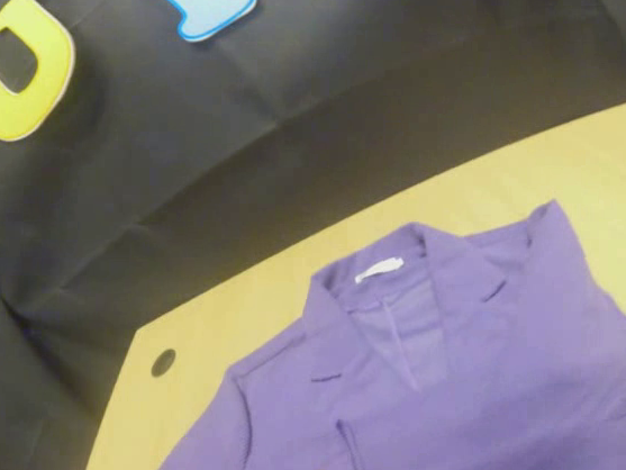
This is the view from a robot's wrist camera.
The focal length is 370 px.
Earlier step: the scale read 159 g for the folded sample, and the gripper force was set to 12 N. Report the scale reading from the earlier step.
159 g
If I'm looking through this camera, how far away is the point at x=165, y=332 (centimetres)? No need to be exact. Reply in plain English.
That's 58 cm.
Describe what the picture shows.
A purple jacket with lapels lies on a light wood-look table, with a black backdrop behind it bearing parts of a yellow and a blue cutout shape.
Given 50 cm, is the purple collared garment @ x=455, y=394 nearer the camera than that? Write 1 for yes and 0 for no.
1
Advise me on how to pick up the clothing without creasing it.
Grip it gently at both shoulders and lift evenly so the fabric hangs freely.
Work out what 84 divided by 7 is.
12
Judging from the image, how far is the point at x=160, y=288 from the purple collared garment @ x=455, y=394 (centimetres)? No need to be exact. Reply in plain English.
56 cm
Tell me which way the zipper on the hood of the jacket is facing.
The jacket has no hood; it has a folded collar with notched lapels.
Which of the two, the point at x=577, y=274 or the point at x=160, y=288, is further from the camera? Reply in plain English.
I'd go with the point at x=160, y=288.
